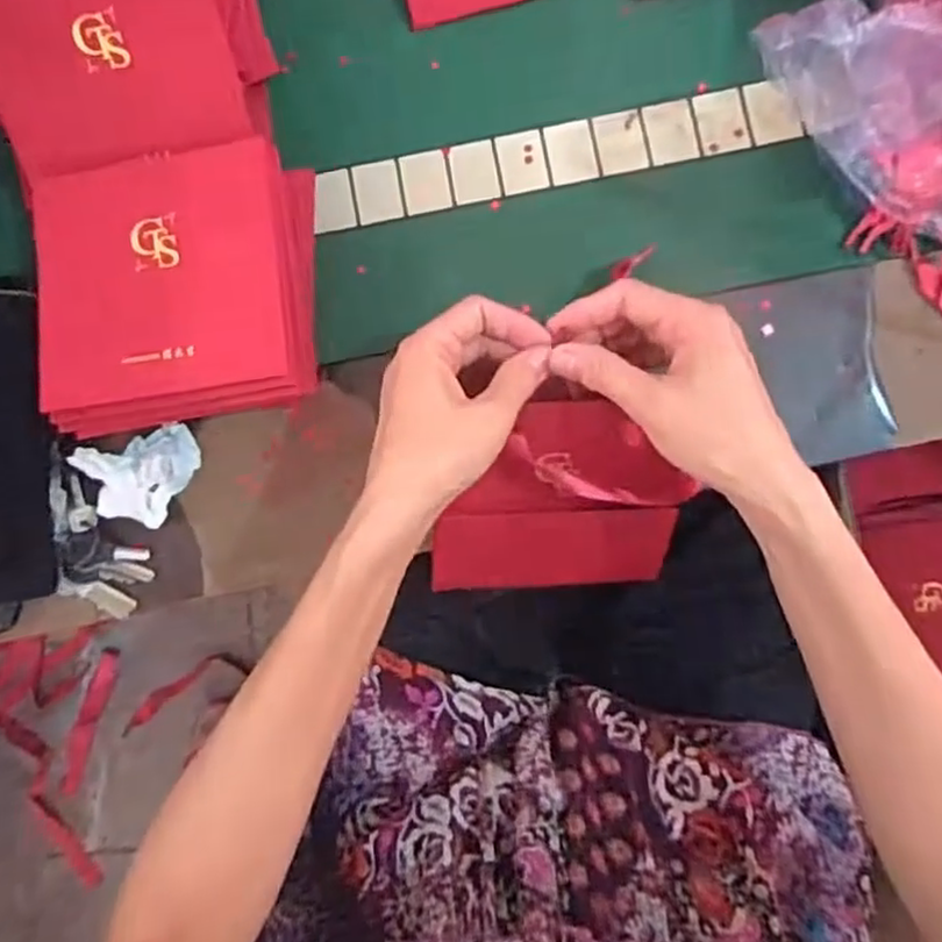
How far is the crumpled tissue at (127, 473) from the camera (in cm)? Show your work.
Edge pixels: (67, 462), (201, 462)
True size ≈ 8.3 cm
Size in the image = 201 − 67 = 134 px
Focal length ≈ 790 px
Distance = focal length × true size / size in the image = 790 × 8.3 / 134 = 48.9 cm
